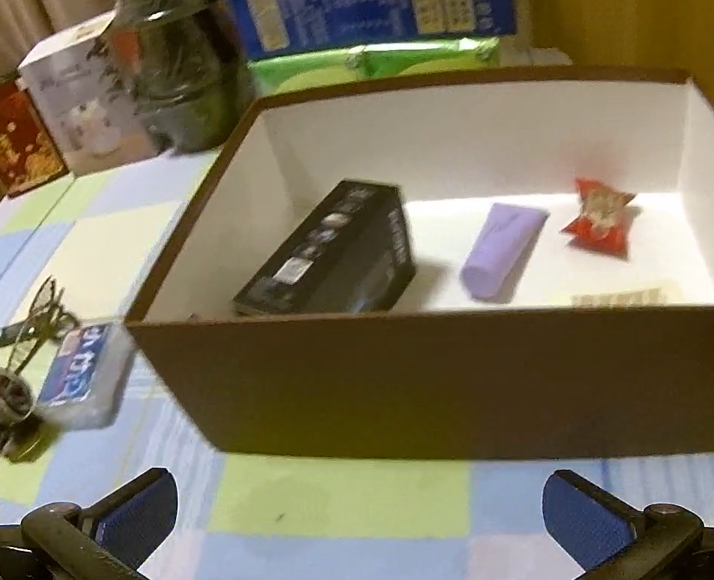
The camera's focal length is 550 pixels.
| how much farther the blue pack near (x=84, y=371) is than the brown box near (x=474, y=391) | 12.2 cm |
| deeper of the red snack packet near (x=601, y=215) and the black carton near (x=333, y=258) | The red snack packet |
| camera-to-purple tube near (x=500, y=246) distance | 37.4 cm |
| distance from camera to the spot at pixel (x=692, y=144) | 36.2 cm |
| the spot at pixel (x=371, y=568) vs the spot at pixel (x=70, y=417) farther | The spot at pixel (x=70, y=417) |
